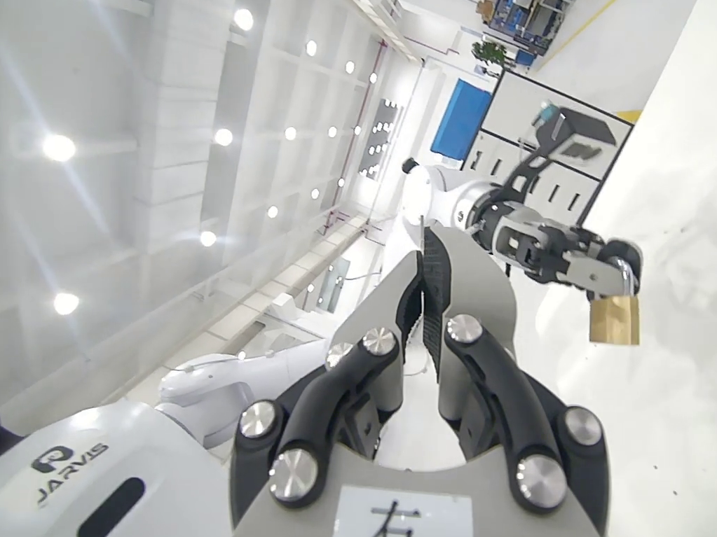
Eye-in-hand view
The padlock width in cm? 3.4 centimeters.
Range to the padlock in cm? 22.6 centimeters.
